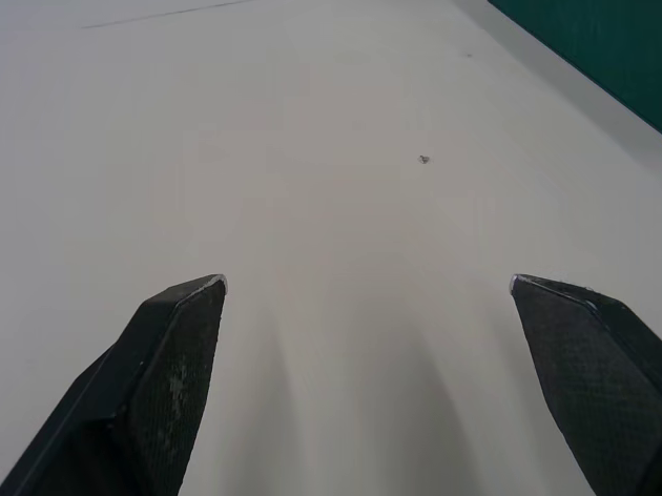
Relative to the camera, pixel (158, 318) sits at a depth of 6.9 centimeters.
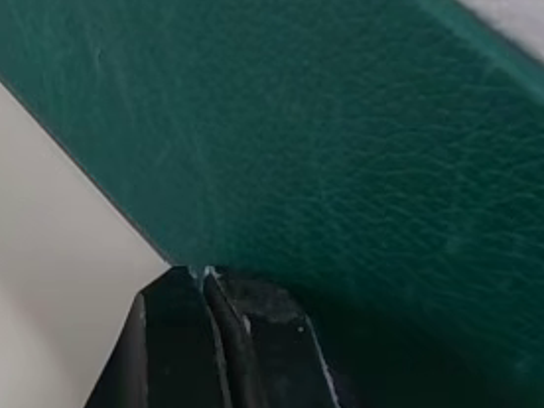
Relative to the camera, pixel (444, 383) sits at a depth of 7.9 centimeters.
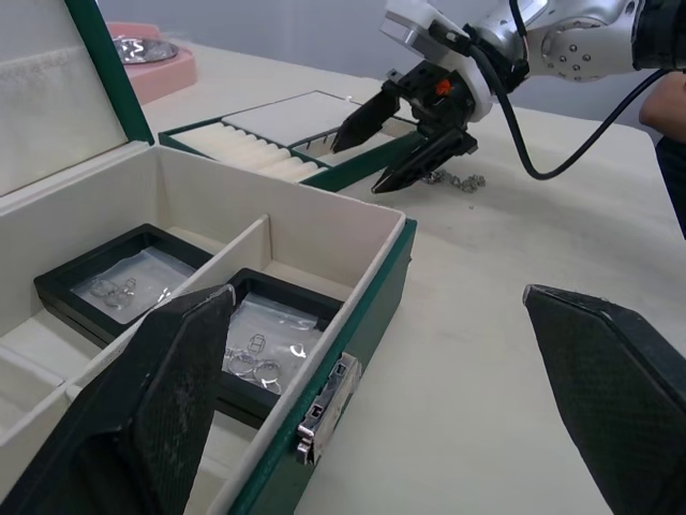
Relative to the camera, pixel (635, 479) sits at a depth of 6.5 centimeters.
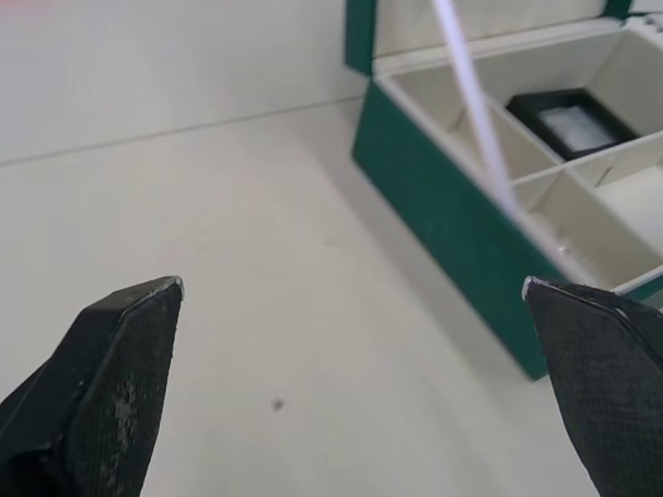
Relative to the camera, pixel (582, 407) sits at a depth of 8.4 centimeters.
